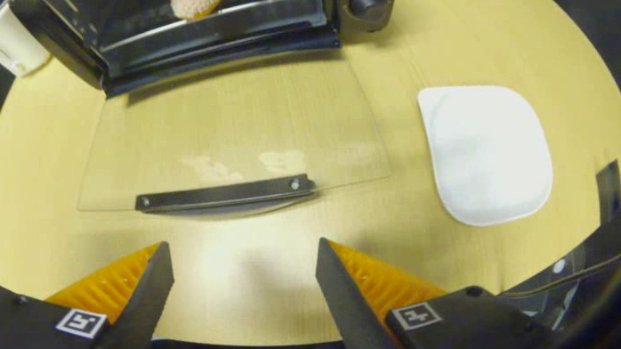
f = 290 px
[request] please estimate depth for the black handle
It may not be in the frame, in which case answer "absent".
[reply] 202 mm
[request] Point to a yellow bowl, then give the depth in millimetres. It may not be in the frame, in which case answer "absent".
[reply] absent
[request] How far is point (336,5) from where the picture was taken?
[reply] 229 mm
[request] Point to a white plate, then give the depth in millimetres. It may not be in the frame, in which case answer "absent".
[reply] (487,150), 247 mm
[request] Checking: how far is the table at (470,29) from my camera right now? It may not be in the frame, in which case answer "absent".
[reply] 303 mm
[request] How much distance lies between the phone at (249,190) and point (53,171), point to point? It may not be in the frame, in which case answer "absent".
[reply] absent
